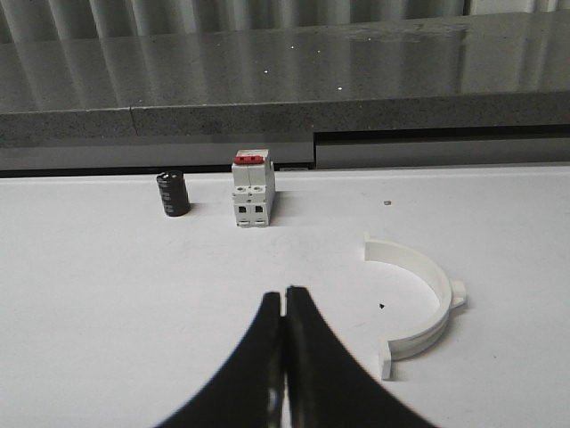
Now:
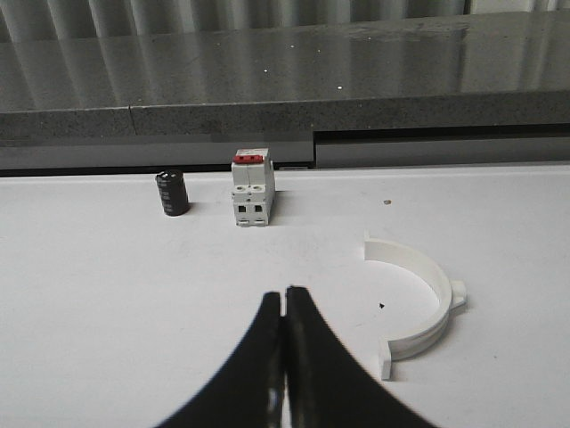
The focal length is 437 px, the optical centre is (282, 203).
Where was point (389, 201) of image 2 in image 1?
[389, 202]
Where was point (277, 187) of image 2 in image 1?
[277, 188]
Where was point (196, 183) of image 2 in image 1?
[196, 183]
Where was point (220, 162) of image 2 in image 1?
[221, 163]
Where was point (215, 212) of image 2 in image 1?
[216, 213]
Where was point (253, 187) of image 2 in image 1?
[253, 188]
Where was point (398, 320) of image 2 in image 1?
[398, 320]
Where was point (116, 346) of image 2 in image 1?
[117, 346]
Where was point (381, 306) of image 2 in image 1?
[381, 306]
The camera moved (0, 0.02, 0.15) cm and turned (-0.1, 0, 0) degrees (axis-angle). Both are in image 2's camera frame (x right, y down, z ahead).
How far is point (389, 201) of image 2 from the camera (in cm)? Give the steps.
Same point in image 1: (389, 202)
Lens distortion: small
Without the rotation = (389, 202) rotated by (0.1, 0, 0) degrees = (389, 201)
Parallax in x = 389 - 389 = 0 px, too small to triangulate
Estimated depth ~ 49.6 cm
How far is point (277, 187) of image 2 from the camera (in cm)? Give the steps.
Same point in image 1: (277, 188)
Lens distortion: small
Without the rotation = (277, 188) rotated by (0.1, 0, 0) degrees = (277, 187)
Parallax in x = 277 - 277 = 0 px, too small to triangulate
Estimated depth ~ 54.5 cm
